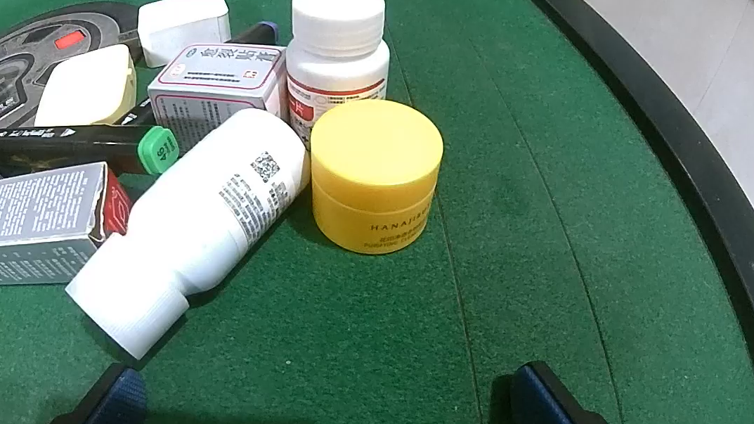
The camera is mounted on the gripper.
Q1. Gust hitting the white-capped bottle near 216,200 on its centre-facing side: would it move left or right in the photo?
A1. left

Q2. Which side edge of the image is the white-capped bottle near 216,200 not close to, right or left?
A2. right

